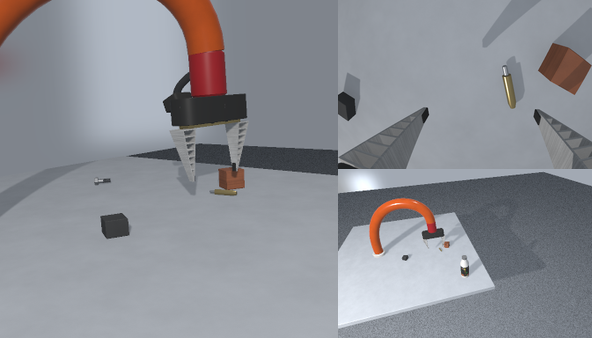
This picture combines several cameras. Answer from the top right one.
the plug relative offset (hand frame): 3.0 cm right, 1.3 cm up and 3.1 cm forward.
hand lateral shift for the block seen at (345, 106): 21.0 cm left.
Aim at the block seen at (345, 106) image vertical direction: Down.
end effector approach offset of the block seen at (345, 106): 1.7 cm.
